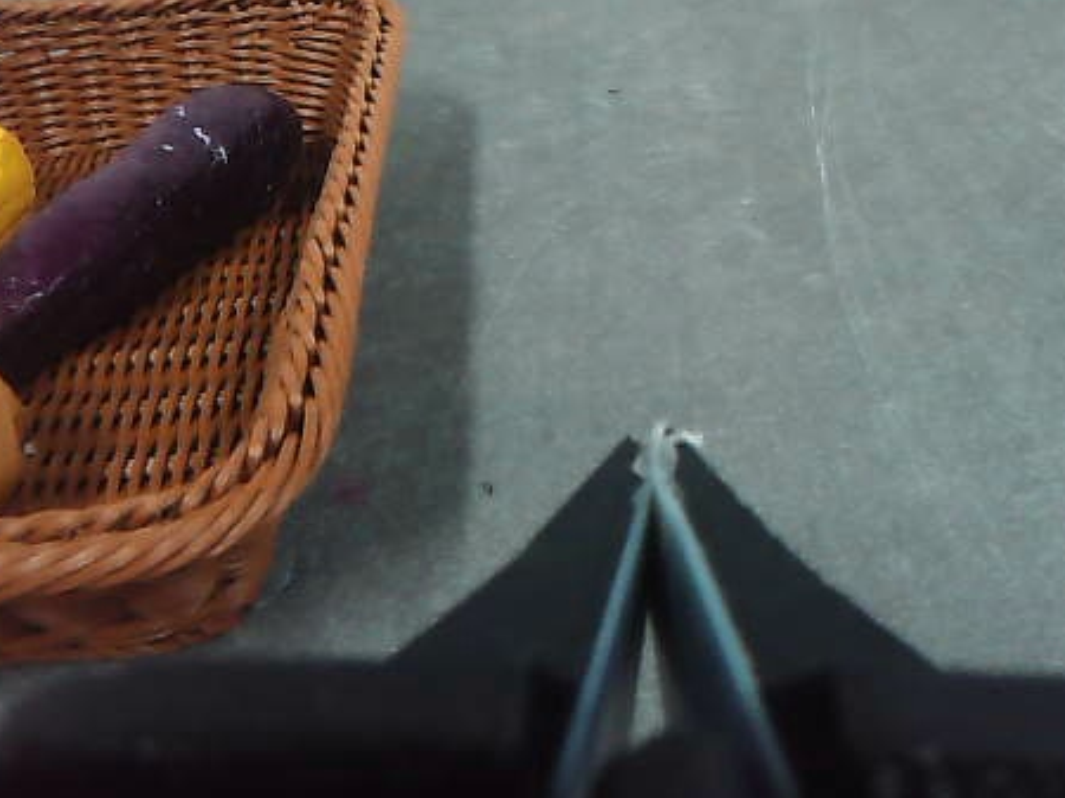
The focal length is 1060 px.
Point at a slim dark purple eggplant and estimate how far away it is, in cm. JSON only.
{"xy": [211, 162], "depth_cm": 33.6}
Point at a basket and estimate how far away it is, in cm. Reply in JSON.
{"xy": [176, 436], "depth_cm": 28.6}
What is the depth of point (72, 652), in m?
0.238
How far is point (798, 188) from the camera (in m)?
0.425
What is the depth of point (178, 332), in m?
0.321
